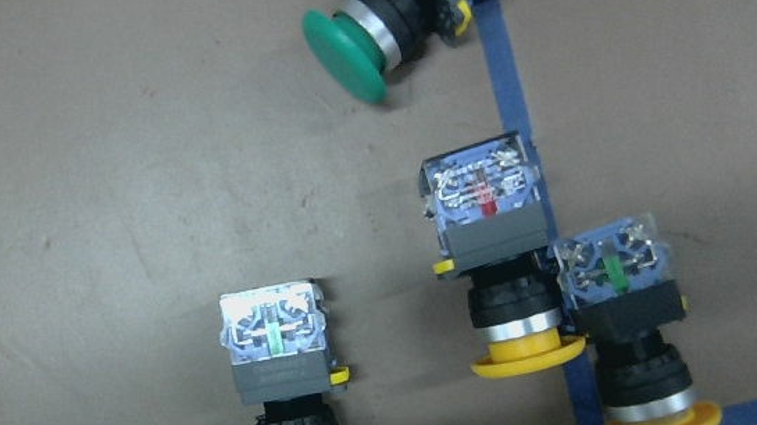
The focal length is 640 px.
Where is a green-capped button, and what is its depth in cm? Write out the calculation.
Position in the image: (345, 49)
Edges: (308, 12), (385, 89)
Size in pixels = √((385 − 308)² + (89 − 12)²) = 109 px
True size ≈ 3.5 cm
Distance from the camera = focal length × true size ÷ size in pixels = 640 × 3.5 ÷ 109 = 20.6 cm
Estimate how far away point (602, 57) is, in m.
0.234
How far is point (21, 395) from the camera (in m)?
0.259
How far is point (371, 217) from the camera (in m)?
0.244
